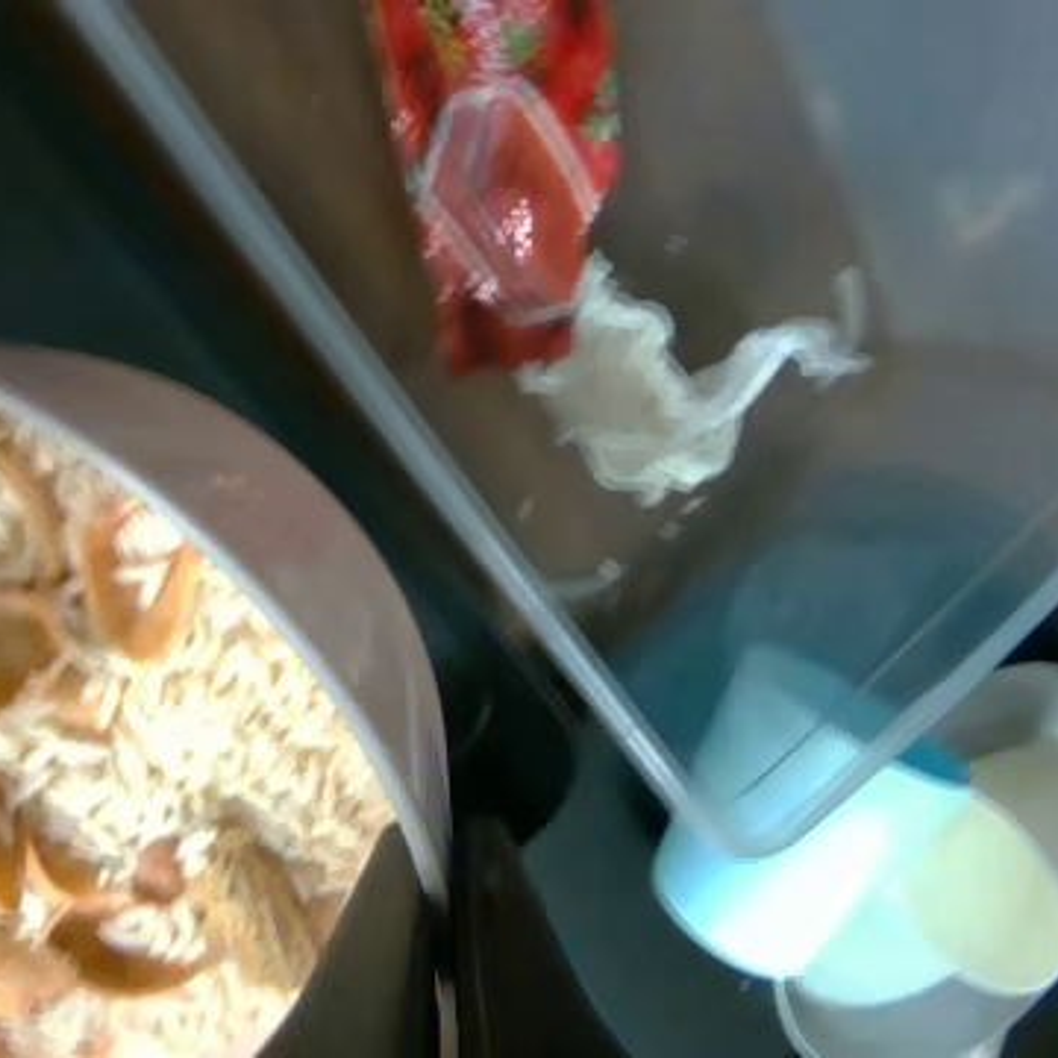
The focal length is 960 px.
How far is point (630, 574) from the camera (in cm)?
30.5
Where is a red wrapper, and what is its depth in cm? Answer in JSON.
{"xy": [495, 63], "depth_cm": 23.0}
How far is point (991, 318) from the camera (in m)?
0.285
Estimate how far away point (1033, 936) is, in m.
0.320
